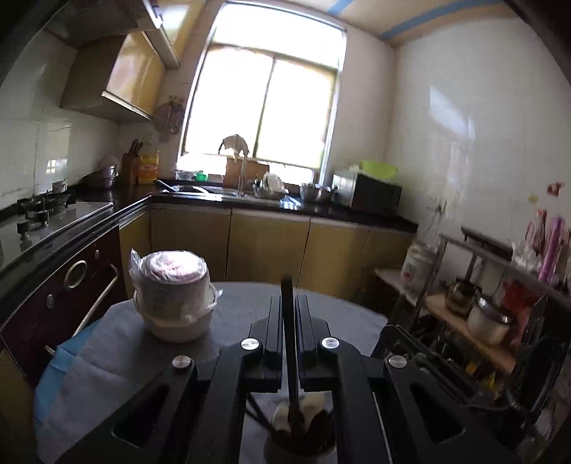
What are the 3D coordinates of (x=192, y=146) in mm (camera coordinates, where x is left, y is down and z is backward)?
(685, -734, -1406)

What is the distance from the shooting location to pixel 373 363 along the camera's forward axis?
0.243 feet

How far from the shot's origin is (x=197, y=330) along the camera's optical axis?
14.90 inches

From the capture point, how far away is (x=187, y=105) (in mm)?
1223

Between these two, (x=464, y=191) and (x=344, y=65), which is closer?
(x=464, y=191)

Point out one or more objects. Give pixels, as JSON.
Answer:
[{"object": "utensil cup", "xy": [303, 440]}]

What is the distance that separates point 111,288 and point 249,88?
1591 mm

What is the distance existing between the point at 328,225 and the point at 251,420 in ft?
3.471

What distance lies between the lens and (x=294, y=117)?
4.968ft

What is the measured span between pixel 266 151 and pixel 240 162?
0.269 m

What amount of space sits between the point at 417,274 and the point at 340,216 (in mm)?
547

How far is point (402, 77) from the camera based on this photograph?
1.381 m

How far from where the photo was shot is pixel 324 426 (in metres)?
0.184

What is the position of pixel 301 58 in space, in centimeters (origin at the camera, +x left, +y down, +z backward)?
(-13.9, -154.4, -132.0)

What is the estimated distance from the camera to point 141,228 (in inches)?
32.43

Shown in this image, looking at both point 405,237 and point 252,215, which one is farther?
point 405,237

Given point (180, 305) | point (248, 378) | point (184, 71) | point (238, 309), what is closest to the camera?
point (248, 378)

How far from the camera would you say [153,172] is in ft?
4.125
